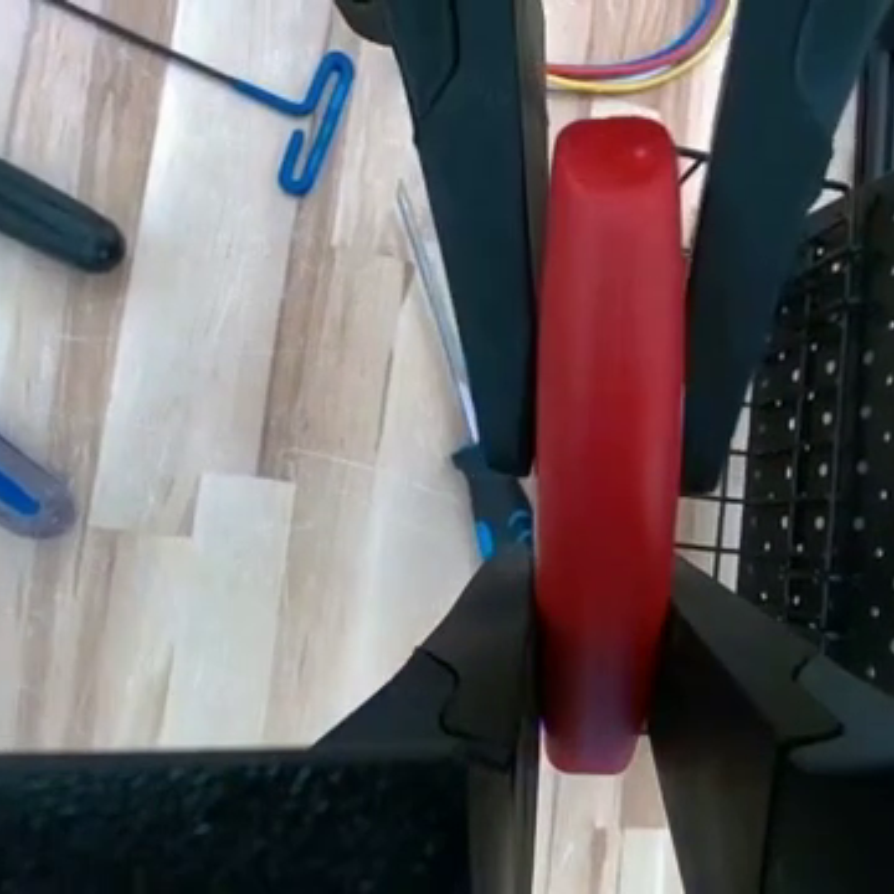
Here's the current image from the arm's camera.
(1) Check the length of the red handle at pixel 614,311.
Solution: close to 70 mm
(2) How wide is the red handle at pixel 614,311 from the gripper's point of view?
Solution: It's about 14 mm across.
(3) Camera-to-red handle at pixel 614,311 range?
Solution: That's 74 mm.
